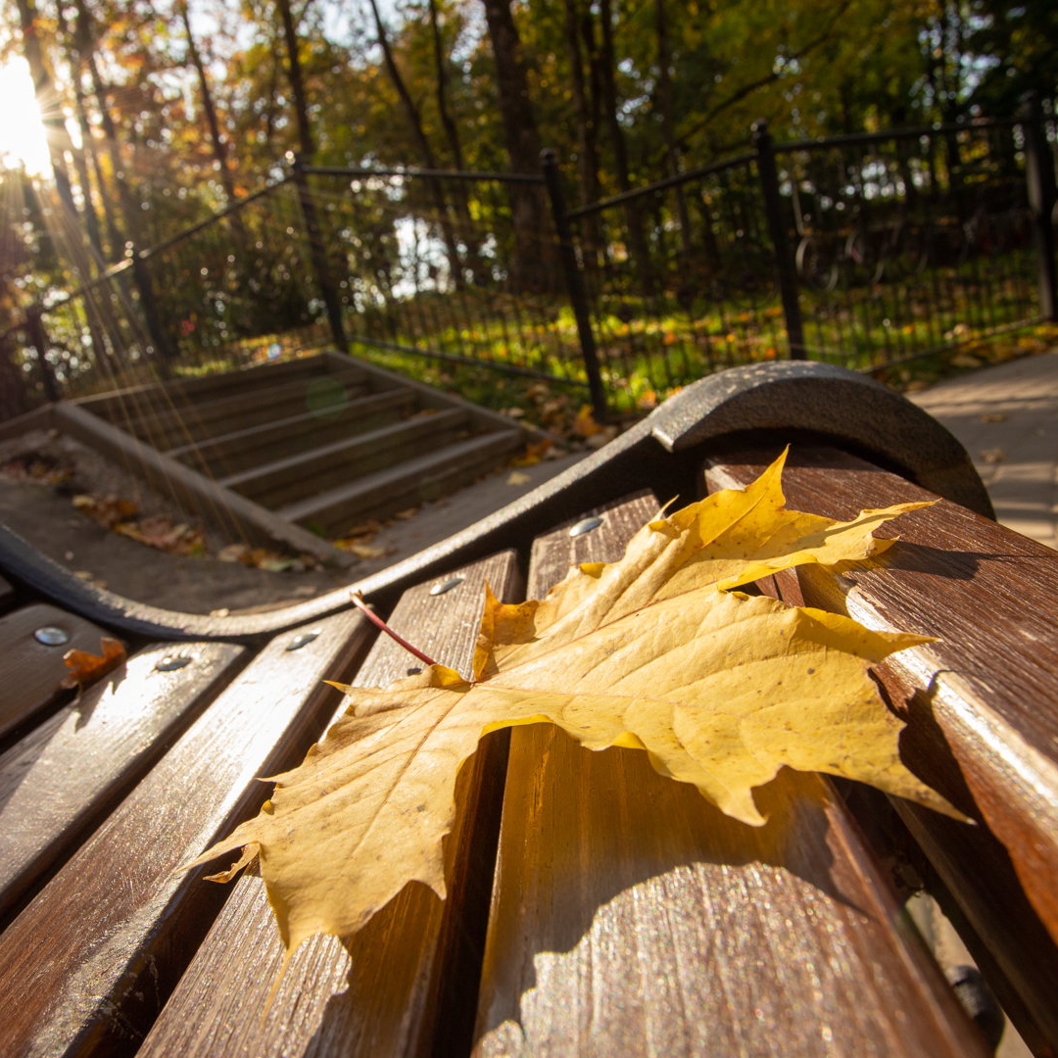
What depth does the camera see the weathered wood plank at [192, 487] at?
3.14 meters
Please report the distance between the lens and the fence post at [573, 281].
3.62 meters
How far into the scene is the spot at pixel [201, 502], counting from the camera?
3.13 meters
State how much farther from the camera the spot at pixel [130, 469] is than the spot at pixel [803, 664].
2.67 meters
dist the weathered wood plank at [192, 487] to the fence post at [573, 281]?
1.68 meters
